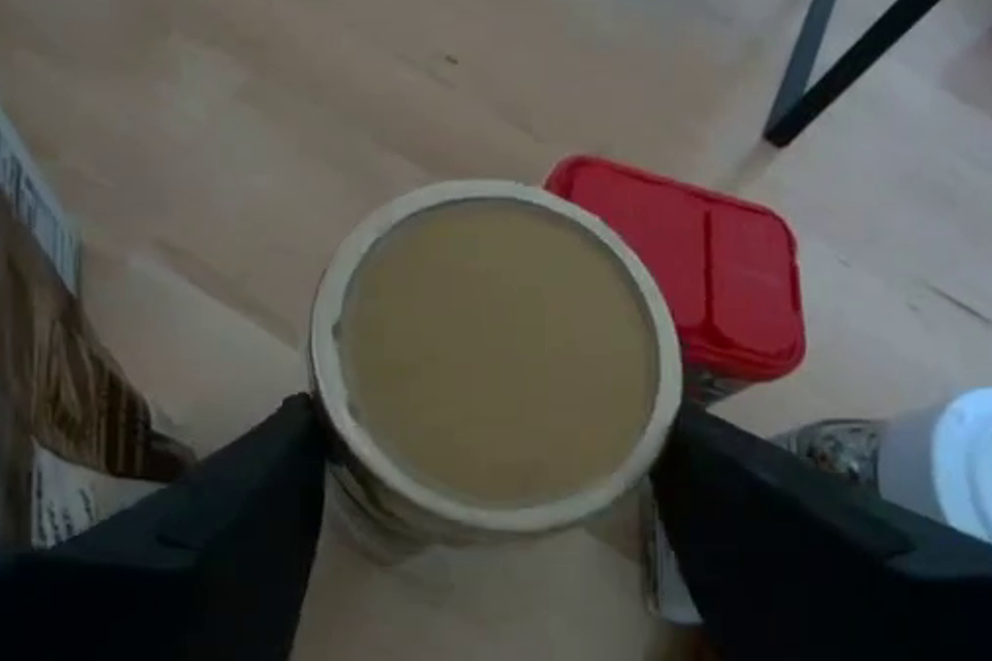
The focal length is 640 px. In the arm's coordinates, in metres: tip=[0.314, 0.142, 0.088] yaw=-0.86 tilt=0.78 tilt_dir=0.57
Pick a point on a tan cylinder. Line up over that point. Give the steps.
Tan cylinder: pixel (495, 355)
Spot straight below the gripper: (491, 418)
Error right in the image ≈ -0.003 m
Error up in the image ≈ 0.005 m
Image right, in the arm's axes = (cos(yaw), sin(yaw)) = (cos(-0.86), sin(-0.86)) = (0.652, -0.758)
Image up, in the arm's axes = (-sin(yaw), cos(yaw)) = (0.758, 0.652)
Move = error right × image right + error up × image up = -0.003 × (0.652, -0.758) + 0.005 × (0.758, 0.652) = (0.002, 0.006) m
Target = tip + move = (0.314, 0.142) + (0.002, 0.006) = (0.316, 0.148) m
Distance to move = √(0.002² + 0.006²) = 0.006 m
Already lined up (within 0.02 m)? 0.006 < 0.02, so yes
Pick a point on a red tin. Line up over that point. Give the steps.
Red tin: pixel (698, 289)
Spot straight below the gripper: (491, 418)
Error right in the image ≈ 0.055 m
Error up in the image ≈ 0.037 m
Image right, in the arm's axes = (cos(yaw), sin(yaw)) = (cos(-0.86), sin(-0.86)) = (0.652, -0.758)
Image up, in the arm's axes = (-sin(yaw), cos(yaw)) = (0.758, 0.652)
Move = error right × image right + error up × image up = 0.055 × (0.652, -0.758) + 0.037 × (0.758, 0.652) = (0.064, -0.018) m
Target = tip + move = (0.314, 0.142) + (0.064, -0.018) = (0.378, 0.124) m
Distance to move = √(0.064² + (-0.018)²) = 0.066 m
Already lined up (within 0.02 m)? 0.066 ≥ 0.02, so no
